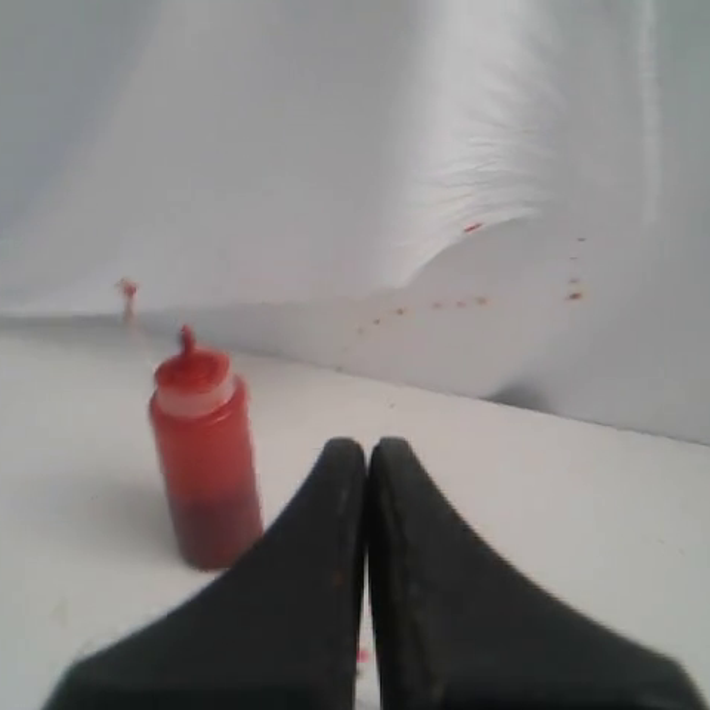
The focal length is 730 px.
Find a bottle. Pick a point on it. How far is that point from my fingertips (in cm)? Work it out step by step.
Where the fingertips would meet: at (364, 529), depth: about 12.0 cm
Bottle: at (204, 460), depth: about 52.9 cm
Ahead = object depth - fingertip depth = 52.9 - 12.0 = 40.9 cm
Right of the fingertips: about -11.0 cm
Down from the fingertips: about 6.5 cm
Straight-line distance = sqrt(ahead^2 + right^2 + down^2) = sqrt(40.9^2 + (-11.0)^2 + 6.5^2) = 42.8 cm
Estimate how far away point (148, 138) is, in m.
0.66
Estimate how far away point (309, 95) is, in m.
0.55
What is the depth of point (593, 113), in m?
0.51
